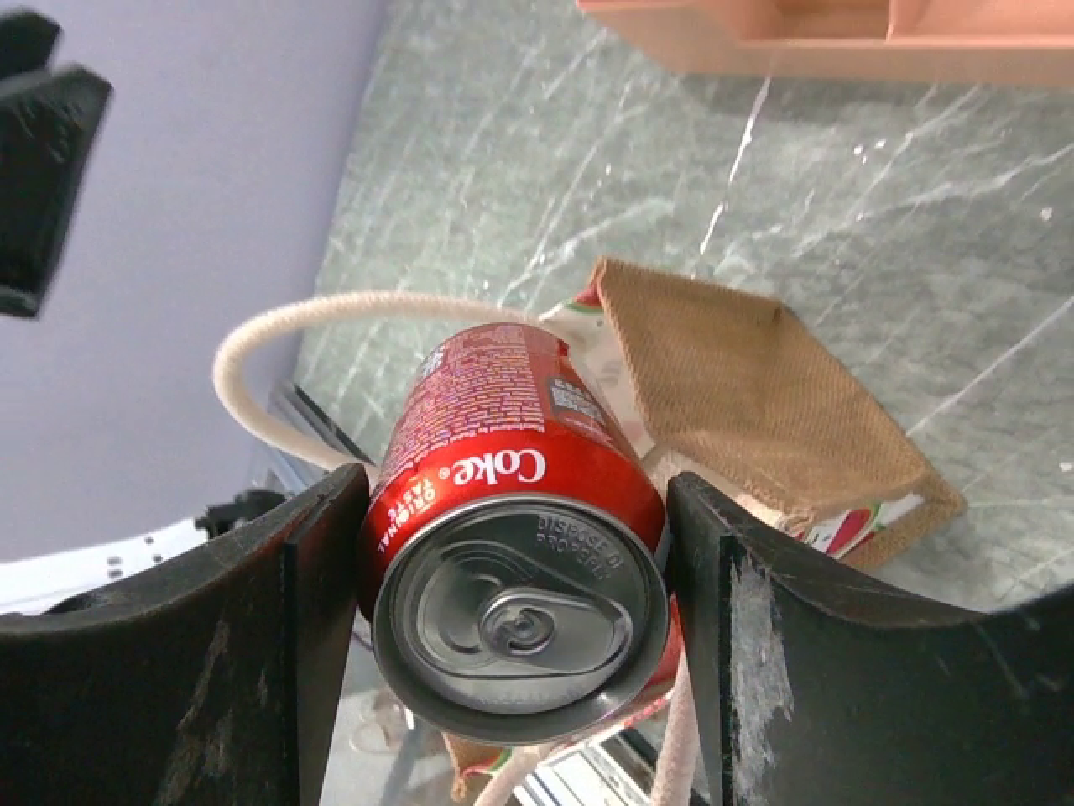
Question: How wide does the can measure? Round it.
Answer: 0.06 m

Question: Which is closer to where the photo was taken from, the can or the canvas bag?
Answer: the can

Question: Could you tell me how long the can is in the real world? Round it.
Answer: 0.10 m

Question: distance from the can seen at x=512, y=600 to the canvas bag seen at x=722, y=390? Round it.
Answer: 0.19 m

